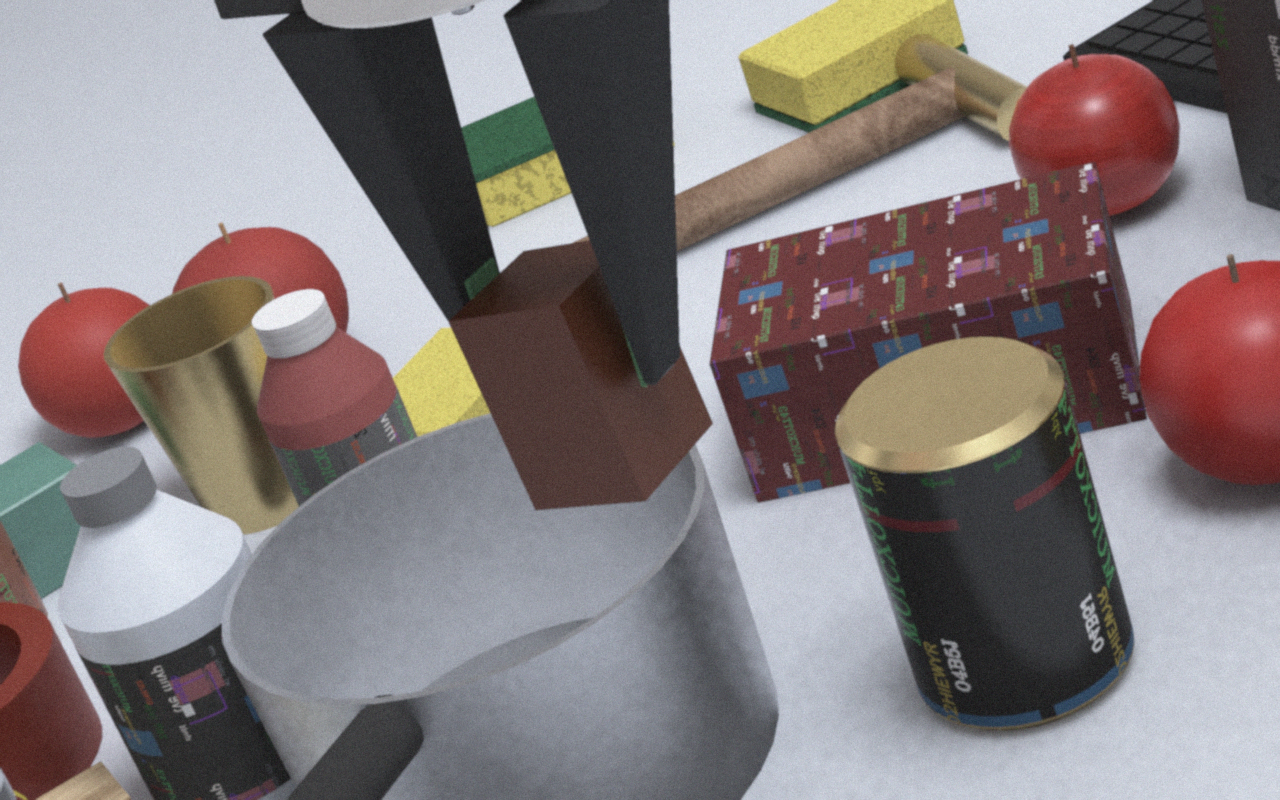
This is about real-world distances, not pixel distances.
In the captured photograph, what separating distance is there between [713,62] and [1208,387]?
59.6 centimetres

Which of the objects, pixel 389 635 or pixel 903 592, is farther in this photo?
pixel 389 635

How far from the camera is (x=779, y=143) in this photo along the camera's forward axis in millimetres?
1295

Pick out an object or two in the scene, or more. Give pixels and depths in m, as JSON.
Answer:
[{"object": "bottle", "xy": [163, 633], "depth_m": 0.874}, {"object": "cup", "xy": [207, 396], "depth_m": 1.072}]

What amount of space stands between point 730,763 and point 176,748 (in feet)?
0.65

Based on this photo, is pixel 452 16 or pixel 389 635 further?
pixel 452 16

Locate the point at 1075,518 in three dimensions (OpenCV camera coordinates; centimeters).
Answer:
(13.6, 3.7, 80.5)

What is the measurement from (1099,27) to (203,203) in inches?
20.51

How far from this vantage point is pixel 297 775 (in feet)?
2.76

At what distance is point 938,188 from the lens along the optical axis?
119.4cm

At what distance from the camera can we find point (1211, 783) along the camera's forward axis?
2.568 ft

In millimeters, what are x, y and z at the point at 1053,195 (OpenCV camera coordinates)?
(161, -80, 1003)

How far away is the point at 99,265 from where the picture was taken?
144.5 centimetres

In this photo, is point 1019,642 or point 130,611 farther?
point 130,611

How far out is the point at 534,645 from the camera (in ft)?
3.15

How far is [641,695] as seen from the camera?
2.646 ft

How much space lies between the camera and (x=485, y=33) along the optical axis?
62.06 inches

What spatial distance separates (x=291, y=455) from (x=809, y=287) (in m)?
0.21
